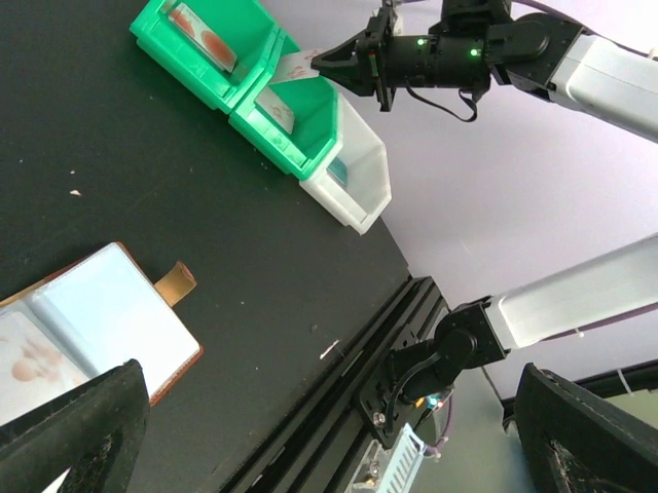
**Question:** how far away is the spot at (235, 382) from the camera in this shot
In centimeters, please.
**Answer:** 32.8

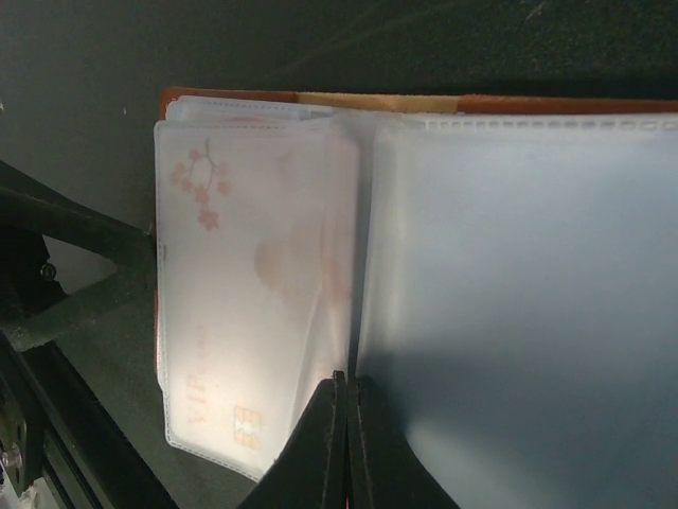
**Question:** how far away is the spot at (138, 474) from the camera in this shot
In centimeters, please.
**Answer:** 18.9

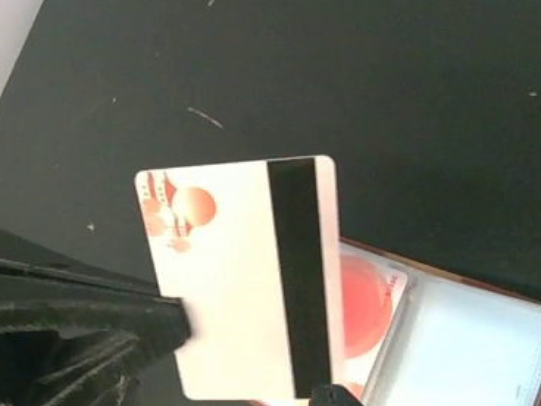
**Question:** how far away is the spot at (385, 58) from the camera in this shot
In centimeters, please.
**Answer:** 34.3

